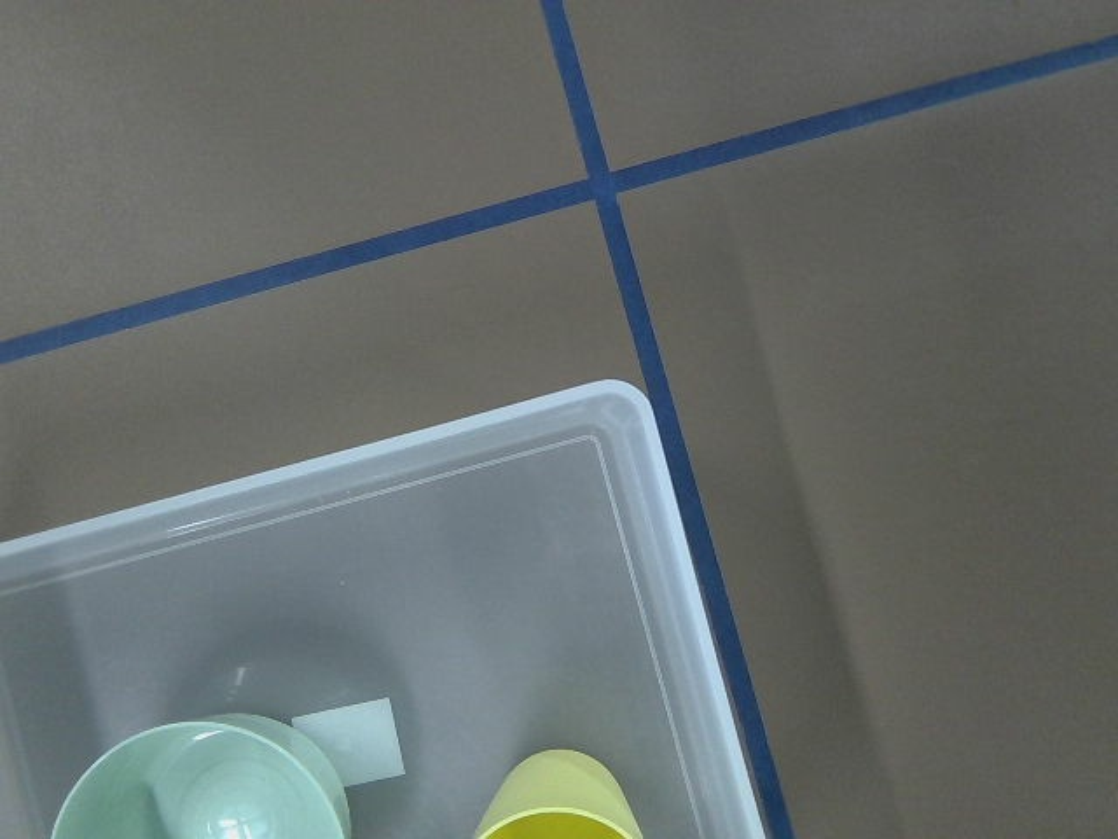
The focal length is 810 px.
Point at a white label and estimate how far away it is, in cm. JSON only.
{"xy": [346, 740], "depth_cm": 36.2}
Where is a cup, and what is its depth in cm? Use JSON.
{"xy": [559, 803], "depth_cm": 28.4}
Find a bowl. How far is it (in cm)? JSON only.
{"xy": [201, 796], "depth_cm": 36.1}
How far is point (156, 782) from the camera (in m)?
0.361
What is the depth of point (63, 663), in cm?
36.4
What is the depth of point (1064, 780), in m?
0.362
